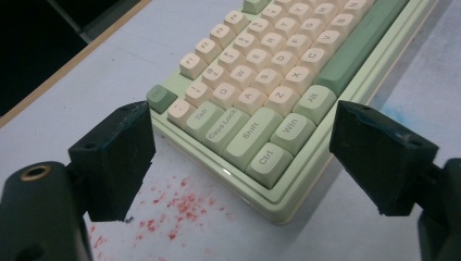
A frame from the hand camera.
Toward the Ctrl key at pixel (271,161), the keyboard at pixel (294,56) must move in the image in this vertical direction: down.
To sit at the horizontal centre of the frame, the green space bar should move left.
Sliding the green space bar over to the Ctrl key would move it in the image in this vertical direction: down.
